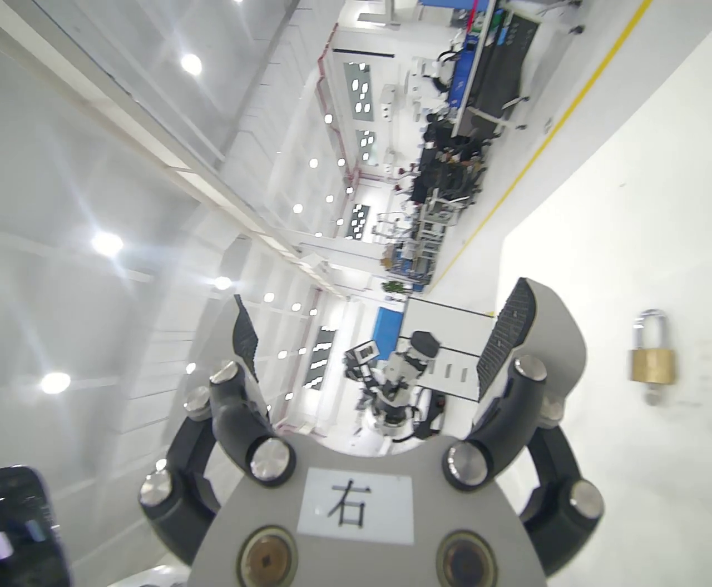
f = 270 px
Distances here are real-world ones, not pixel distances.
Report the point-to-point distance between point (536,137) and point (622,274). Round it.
10ft
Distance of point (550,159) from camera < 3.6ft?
no
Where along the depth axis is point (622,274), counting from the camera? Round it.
1ft
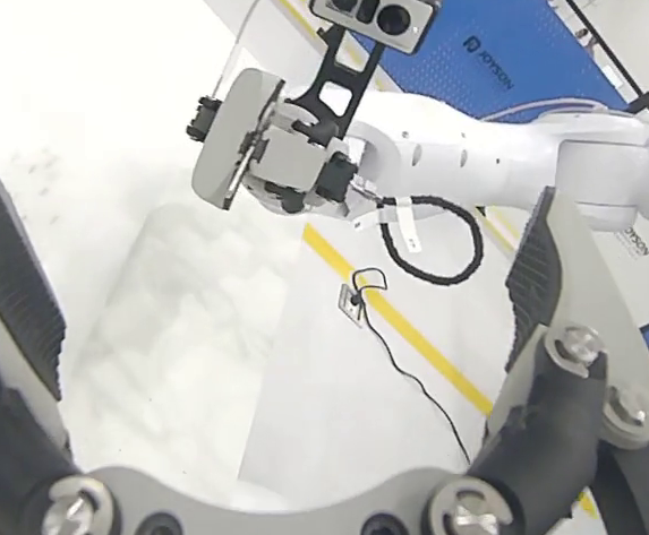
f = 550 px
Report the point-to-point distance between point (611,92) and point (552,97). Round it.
1ft
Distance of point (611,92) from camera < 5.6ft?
no
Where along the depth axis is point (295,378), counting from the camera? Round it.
5ft
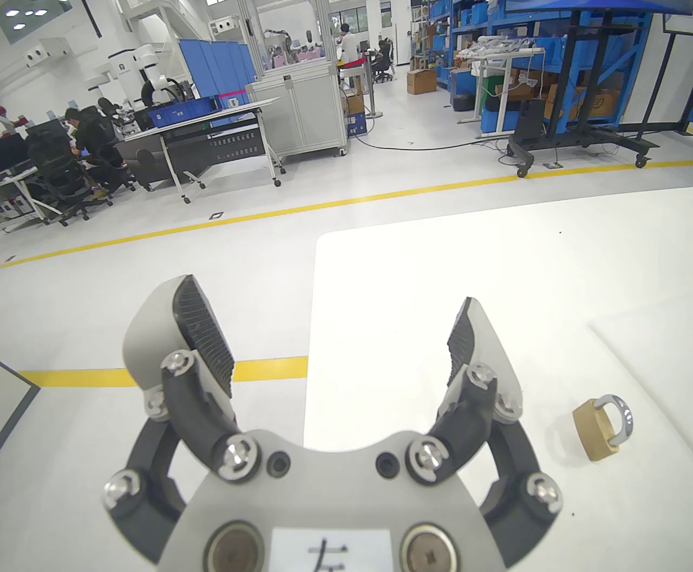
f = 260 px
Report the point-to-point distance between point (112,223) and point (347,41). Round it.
15ft
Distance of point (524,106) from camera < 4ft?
no
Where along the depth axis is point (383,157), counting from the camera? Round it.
9ft
